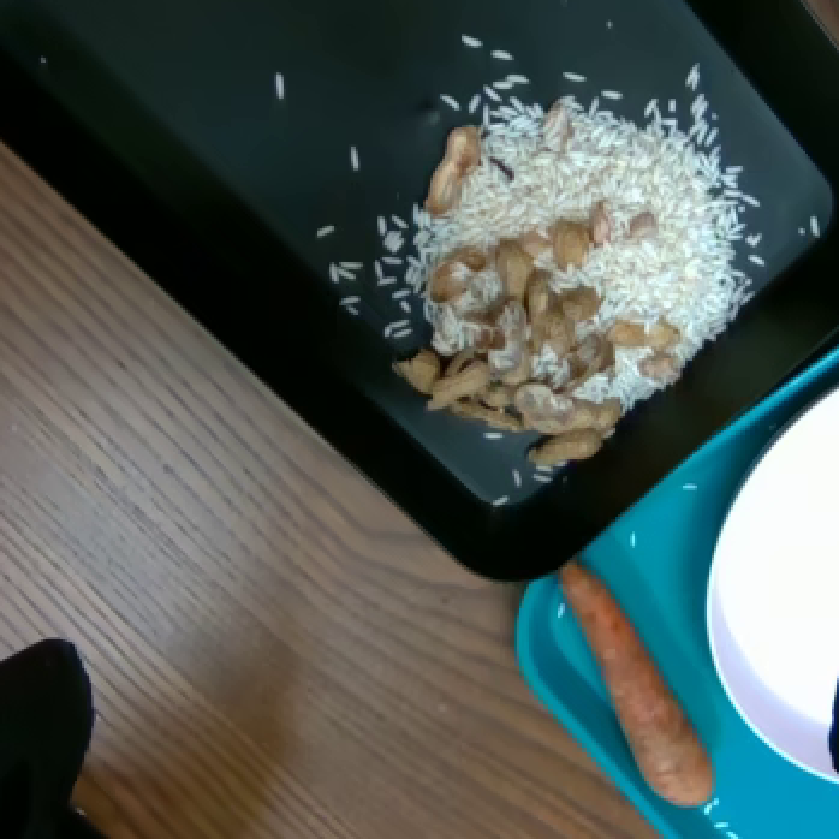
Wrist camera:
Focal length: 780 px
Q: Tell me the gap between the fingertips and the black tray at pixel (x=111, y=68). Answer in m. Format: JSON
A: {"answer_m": 0.236}
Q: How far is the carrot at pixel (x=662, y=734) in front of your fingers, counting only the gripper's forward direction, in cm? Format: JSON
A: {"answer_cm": 13.8}
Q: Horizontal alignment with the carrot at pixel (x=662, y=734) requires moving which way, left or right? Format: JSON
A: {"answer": "right"}
